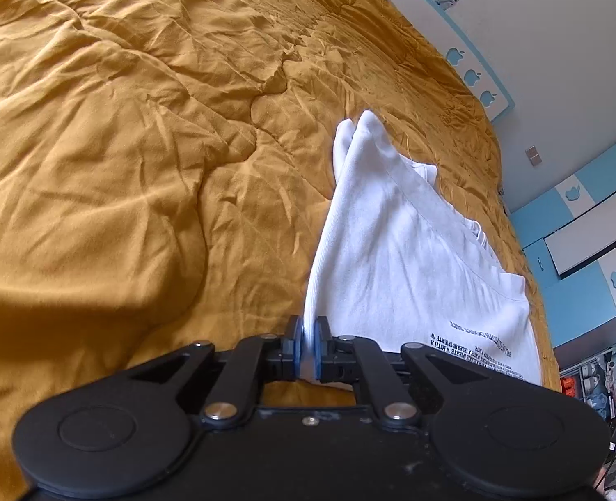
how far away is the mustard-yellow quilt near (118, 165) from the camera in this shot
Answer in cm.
12.5 centimetres
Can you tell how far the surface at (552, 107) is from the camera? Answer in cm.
140.7 centimetres
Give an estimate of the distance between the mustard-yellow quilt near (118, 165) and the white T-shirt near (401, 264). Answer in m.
0.212 metres
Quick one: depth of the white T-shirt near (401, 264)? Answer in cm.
24.3 centimetres
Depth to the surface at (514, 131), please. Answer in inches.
64.3 inches
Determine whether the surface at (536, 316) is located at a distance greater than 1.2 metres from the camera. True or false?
false
